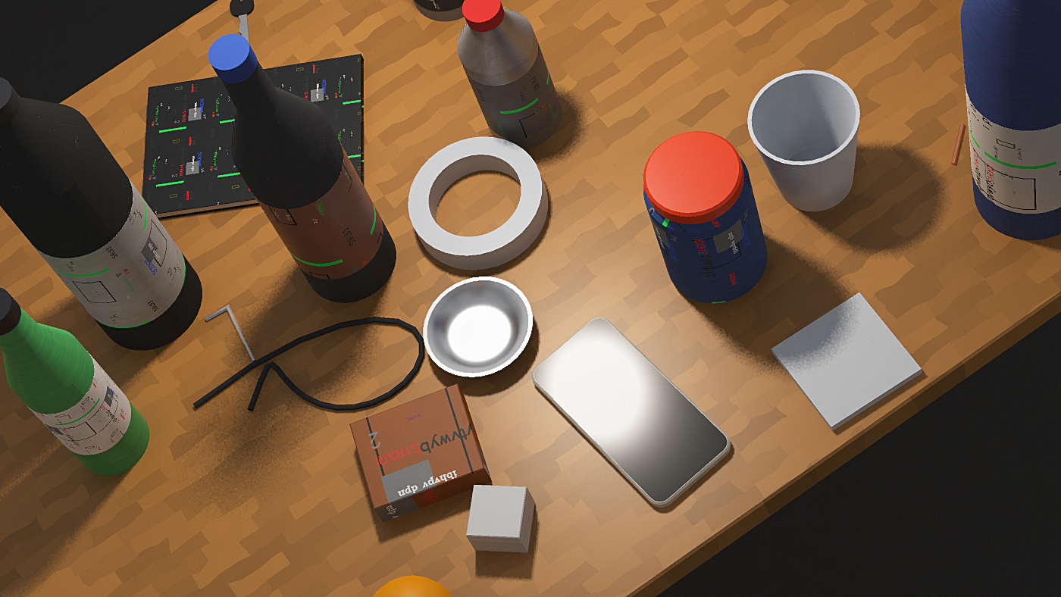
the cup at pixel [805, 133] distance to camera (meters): 1.72
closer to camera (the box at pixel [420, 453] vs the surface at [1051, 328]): box at pixel [420, 453]
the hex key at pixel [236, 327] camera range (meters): 1.77
